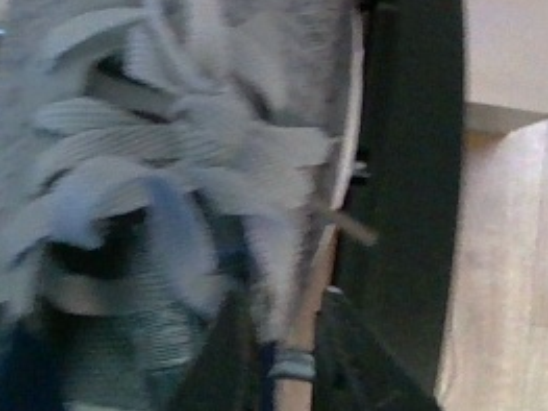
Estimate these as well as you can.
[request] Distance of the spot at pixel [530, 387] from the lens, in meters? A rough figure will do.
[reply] About 0.75 m.
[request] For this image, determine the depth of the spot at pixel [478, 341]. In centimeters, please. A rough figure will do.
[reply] About 74 cm.
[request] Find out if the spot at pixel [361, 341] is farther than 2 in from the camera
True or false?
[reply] True.
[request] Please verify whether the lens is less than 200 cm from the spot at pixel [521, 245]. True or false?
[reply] True.
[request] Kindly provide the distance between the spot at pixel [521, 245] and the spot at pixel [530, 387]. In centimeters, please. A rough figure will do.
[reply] About 12 cm.
